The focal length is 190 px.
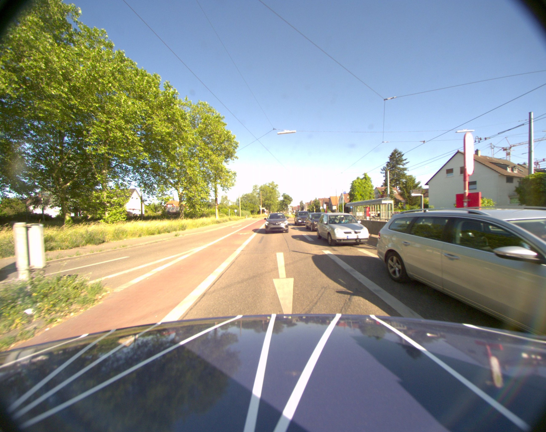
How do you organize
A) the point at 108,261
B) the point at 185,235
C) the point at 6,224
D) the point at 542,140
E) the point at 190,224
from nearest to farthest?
the point at 108,261
the point at 185,235
the point at 190,224
the point at 6,224
the point at 542,140

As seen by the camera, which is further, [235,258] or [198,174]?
[198,174]

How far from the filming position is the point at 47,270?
6982mm

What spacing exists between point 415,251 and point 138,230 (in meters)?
16.8

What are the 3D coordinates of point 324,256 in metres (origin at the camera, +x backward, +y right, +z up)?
(-7.33, 1.93, -1.46)

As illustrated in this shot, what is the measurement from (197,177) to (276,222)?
1553 cm

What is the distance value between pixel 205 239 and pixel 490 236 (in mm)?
13737

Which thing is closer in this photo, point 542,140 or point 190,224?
point 190,224

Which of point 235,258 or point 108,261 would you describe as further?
point 108,261

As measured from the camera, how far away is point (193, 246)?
10972 millimetres

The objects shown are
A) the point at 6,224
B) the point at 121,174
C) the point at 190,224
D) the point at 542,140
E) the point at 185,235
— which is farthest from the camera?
the point at 542,140

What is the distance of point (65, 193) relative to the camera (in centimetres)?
2169

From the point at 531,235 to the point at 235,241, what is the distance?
37.1ft

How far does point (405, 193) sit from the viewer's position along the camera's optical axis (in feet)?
208

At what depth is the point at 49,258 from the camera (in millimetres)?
8199

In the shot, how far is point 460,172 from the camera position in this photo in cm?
3380

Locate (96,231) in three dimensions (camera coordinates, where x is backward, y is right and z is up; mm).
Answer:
(-11505, -10657, -783)

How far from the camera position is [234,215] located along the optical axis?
52120 millimetres

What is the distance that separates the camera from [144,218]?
131 feet

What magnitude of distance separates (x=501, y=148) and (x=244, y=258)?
105 metres

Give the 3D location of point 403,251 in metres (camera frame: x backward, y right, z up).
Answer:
(-3.65, 2.47, -0.64)

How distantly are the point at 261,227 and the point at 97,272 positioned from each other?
53.3 feet

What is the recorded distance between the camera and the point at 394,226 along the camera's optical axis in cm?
432
